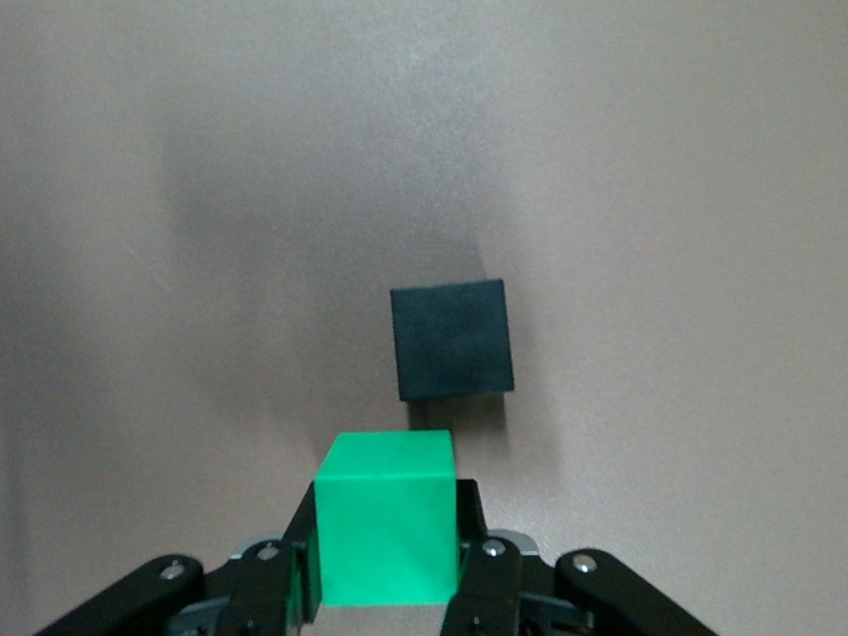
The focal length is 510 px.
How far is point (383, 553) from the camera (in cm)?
12.6
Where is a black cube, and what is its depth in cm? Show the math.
Pixel: (451, 339)
Edges: (395, 346), (509, 335)
Apparent size = sqrt((509 - 395)**2 + (346 - 335)**2) = 115 px
Real size ~ 3.3 cm
Depth = focal length * real size / apparent size = 510 * 3.3 / 115 = 14.6 cm
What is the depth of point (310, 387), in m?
0.186
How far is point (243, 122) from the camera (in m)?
0.196
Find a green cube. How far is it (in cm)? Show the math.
Pixel: (387, 521)
Edges: (316, 521), (455, 517)
Apparent size = sqrt((455 - 316)**2 + (521 - 517)**2) = 139 px
Real size ~ 3.4 cm
Depth = focal length * real size / apparent size = 510 * 3.4 / 139 = 12.5 cm
